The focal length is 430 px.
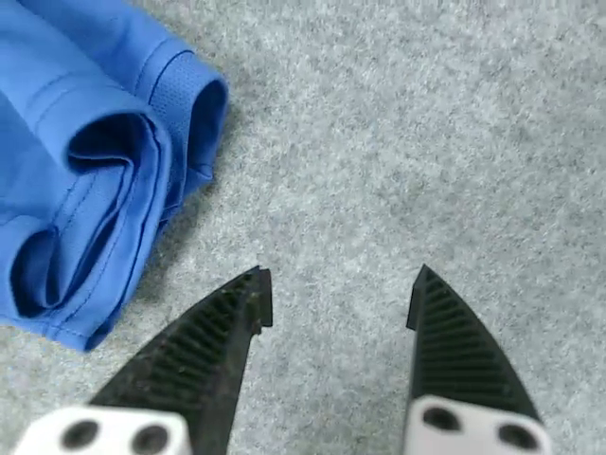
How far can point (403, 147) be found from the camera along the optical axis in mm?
194

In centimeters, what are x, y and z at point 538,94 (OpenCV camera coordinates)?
(10.6, -5.6, 19.0)

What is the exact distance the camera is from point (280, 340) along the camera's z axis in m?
0.216

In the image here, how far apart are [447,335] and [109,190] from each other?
0.133 m

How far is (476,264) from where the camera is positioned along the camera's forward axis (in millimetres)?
212

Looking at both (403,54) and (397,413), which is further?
(397,413)

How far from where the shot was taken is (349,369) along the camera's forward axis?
0.731 feet

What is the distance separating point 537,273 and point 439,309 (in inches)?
5.29

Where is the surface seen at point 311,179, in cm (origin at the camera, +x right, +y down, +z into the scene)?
(0.6, -1.9, 19.6)

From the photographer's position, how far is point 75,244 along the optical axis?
17.2 cm

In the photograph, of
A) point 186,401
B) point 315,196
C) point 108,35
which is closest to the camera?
point 186,401

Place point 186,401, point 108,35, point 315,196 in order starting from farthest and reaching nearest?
point 315,196, point 108,35, point 186,401

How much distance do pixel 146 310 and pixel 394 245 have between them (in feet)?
0.405

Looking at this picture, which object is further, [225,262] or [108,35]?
[225,262]

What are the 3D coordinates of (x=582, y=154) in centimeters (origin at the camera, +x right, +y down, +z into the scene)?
(13.1, -3.1, 19.8)

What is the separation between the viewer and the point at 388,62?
0.184 meters

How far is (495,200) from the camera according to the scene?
20.2 centimetres

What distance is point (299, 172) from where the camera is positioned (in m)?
0.195

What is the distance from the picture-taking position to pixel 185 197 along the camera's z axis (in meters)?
0.189

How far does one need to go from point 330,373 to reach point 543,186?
0.451 ft

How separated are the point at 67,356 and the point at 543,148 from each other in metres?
0.246

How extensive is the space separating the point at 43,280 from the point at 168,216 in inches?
2.13

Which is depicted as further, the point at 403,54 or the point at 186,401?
the point at 403,54
